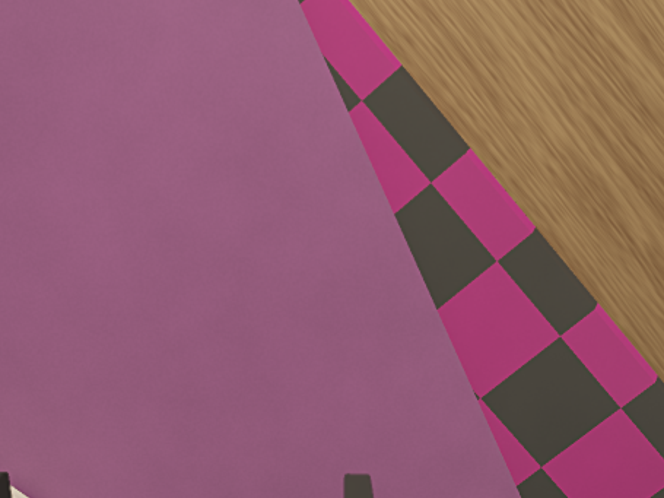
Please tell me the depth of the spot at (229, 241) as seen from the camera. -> Roughly 18.3 centimeters
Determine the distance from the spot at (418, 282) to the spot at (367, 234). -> Roughly 1.9 centimeters
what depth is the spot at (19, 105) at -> Roughly 17.7 centimeters
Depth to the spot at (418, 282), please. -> Roughly 18.5 centimeters
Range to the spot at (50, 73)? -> Roughly 17.5 centimeters
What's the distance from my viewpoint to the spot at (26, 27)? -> Roughly 17.3 centimeters
